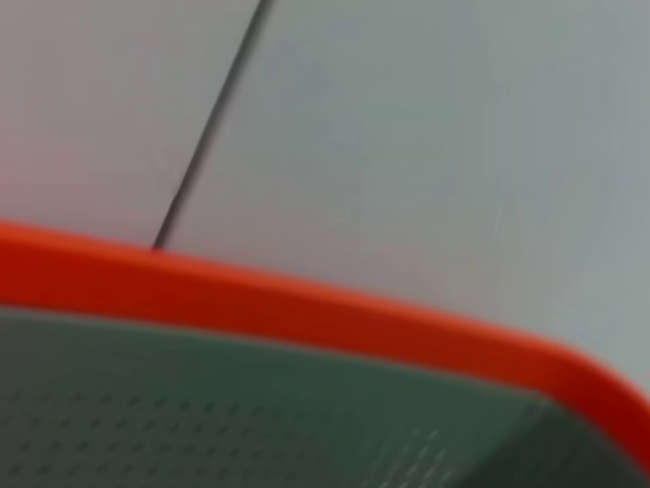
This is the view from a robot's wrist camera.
Estimate the real-world distance between the spot at (170, 298) and the spot at (216, 351). (Unit: millimetres) Tell me briefly. -> roughly 31 millimeters
Out of the spot at (175, 477) and the spot at (585, 275), which one is the farther away? Tell me briefly. -> Probably the spot at (585, 275).
For my depth test, please say which of the spot at (165, 53) and the spot at (169, 480) is the farther object. Answer in a sentence. -> I think the spot at (169, 480).
depth of the spot at (170, 298)
(Unit: millimetres) Tell me briefly. -> About 294 millimeters.
The spot at (144, 315) closer than 600 millimeters to the lens? -> yep
How far into the scene is the spot at (216, 351), counting from the camera, in millimetres? Tell me briefly. -> Approximately 314 millimeters.
